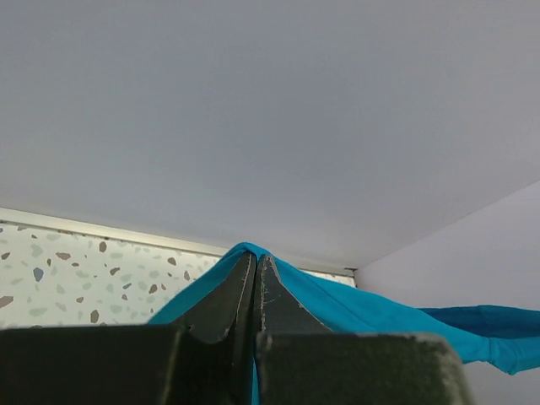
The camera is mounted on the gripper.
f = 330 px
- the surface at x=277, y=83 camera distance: 0.405 metres
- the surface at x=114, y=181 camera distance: 0.507 metres
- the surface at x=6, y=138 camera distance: 0.405 metres
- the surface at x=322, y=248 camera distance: 0.879 metres
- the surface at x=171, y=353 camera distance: 0.034 metres
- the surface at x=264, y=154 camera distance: 0.516 metres
